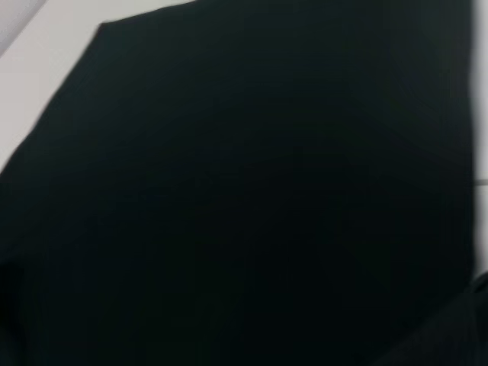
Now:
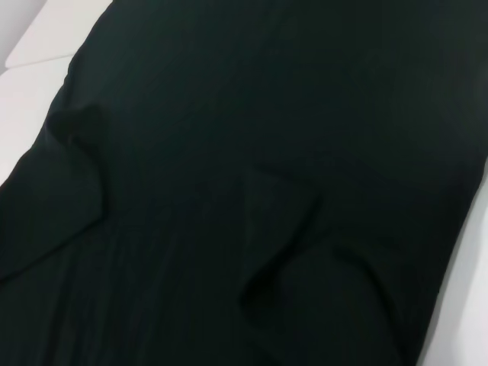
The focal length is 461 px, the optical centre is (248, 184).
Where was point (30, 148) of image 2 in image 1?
out of view
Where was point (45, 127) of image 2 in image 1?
out of view
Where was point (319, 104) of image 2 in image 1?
[255, 295]
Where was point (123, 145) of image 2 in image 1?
[48, 307]
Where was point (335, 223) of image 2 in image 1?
out of view
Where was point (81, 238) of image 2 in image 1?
out of view
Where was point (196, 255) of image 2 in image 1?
out of view
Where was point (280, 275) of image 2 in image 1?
out of view
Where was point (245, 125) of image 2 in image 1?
[181, 306]
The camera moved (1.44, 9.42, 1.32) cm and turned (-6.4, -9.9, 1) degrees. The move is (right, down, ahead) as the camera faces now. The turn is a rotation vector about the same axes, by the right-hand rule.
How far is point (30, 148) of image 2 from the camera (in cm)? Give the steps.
Match in image 1: out of view, so can't triangulate
Depth by eye ~ 49.4 cm
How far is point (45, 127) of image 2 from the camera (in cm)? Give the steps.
Match in image 1: out of view, so can't triangulate
Depth by eye ~ 46.8 cm
